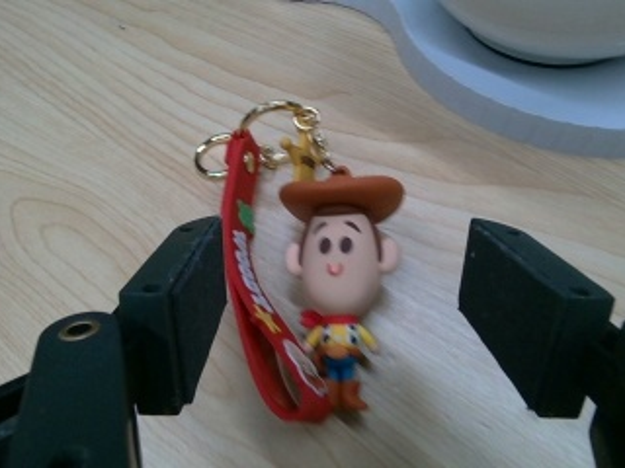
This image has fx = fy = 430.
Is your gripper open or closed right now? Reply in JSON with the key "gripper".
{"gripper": "open"}
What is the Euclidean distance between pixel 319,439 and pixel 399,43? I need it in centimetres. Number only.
18
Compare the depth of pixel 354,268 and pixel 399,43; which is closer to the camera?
pixel 354,268
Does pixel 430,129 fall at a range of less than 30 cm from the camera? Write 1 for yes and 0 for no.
1
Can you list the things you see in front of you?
I see a keychain with a cowboy figure and a strap, a wooden-looking surface, part of a rounded white object on a pale base, and my gripper's black fingers.
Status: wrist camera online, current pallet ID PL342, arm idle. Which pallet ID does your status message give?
Pallet ID PL342.
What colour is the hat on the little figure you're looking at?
The figure's hat is brown.
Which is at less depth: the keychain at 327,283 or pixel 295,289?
keychain at 327,283
